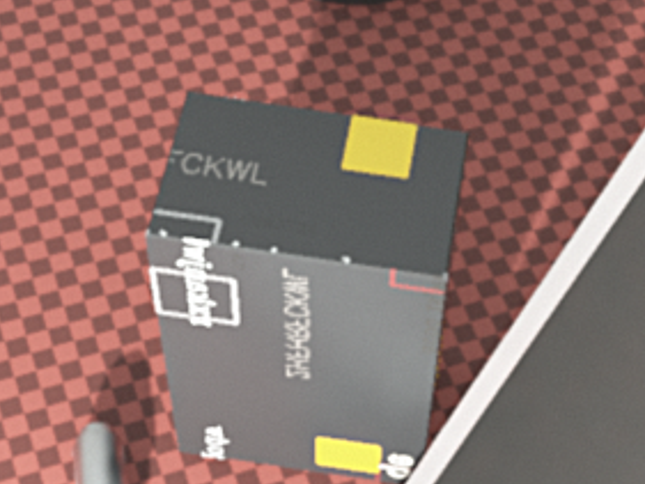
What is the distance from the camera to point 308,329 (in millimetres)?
544

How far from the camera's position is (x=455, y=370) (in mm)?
660

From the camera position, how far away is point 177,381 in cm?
59.0

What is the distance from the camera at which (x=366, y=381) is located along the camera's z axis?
567 millimetres

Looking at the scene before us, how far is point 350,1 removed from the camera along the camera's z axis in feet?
2.508

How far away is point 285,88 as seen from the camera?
0.743 meters
